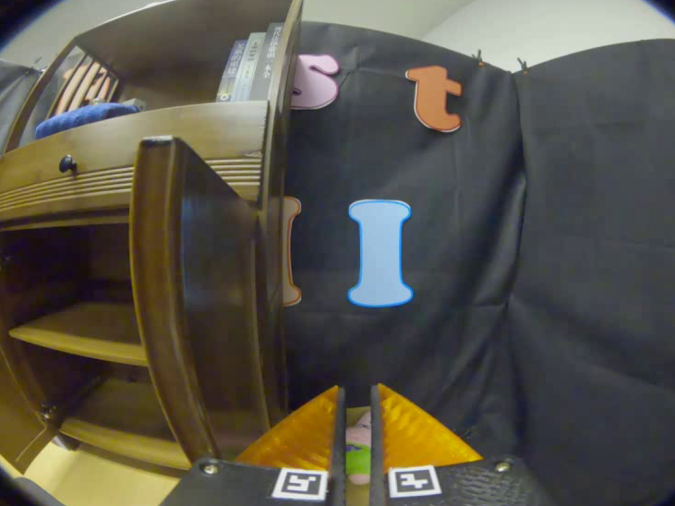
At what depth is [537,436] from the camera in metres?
0.63

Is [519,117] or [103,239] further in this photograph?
[519,117]

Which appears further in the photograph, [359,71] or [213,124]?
[359,71]

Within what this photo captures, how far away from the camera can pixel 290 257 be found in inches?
29.81

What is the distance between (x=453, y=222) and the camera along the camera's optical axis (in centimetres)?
85.6

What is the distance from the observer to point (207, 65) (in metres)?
0.64

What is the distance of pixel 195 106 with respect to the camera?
317mm

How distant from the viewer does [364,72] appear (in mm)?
769

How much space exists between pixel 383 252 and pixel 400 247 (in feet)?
0.17

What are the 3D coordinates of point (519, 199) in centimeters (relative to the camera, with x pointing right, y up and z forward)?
(61.9, 21.6, 87.1)

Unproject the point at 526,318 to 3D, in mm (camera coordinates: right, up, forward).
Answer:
(619, -237, 811)

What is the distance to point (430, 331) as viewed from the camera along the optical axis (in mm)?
884

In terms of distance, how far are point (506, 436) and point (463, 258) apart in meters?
0.83

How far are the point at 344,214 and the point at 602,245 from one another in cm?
72.4

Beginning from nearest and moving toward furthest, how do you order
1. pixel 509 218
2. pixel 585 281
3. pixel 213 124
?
pixel 213 124, pixel 585 281, pixel 509 218

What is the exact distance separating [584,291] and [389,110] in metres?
0.82

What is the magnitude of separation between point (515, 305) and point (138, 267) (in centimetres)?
105.6

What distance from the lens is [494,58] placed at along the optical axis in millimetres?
863

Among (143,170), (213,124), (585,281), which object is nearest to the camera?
(143,170)

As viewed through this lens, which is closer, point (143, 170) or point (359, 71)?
point (143, 170)

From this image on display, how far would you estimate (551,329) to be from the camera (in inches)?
27.56

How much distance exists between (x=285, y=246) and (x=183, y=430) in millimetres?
696

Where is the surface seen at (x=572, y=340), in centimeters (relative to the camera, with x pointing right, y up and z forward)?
(66.6, -27.3, 61.4)
